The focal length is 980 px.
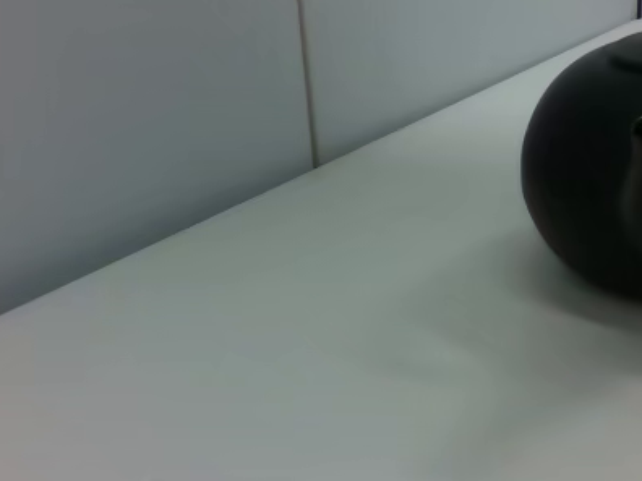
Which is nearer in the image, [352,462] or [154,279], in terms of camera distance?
[352,462]

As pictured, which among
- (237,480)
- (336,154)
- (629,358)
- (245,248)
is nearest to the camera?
(237,480)

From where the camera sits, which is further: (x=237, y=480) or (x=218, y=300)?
(x=218, y=300)

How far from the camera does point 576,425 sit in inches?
12.15

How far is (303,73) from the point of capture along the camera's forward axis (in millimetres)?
558

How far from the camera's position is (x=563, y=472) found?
0.288m

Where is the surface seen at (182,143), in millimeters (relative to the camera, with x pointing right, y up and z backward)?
(-71, 50, -503)

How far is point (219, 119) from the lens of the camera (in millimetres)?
519

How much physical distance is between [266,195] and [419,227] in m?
0.102

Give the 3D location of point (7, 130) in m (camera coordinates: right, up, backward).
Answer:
(-0.137, 0.048, -0.431)

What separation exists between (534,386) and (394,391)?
4.6 centimetres

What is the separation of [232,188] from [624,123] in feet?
0.797

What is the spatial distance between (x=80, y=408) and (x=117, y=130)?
0.169 m

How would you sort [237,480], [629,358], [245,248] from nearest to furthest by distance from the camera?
[237,480] < [629,358] < [245,248]

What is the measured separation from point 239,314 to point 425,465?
132 millimetres

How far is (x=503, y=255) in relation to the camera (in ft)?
1.418

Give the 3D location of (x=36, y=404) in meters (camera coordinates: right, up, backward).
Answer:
(-0.103, -0.060, -0.355)

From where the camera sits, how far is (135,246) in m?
0.495

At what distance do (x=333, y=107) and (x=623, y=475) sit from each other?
34.0 centimetres

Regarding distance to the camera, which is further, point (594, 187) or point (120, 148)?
point (120, 148)

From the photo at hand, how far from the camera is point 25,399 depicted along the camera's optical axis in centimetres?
35.9

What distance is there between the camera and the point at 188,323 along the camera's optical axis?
0.402 metres

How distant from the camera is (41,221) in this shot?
0.452 metres
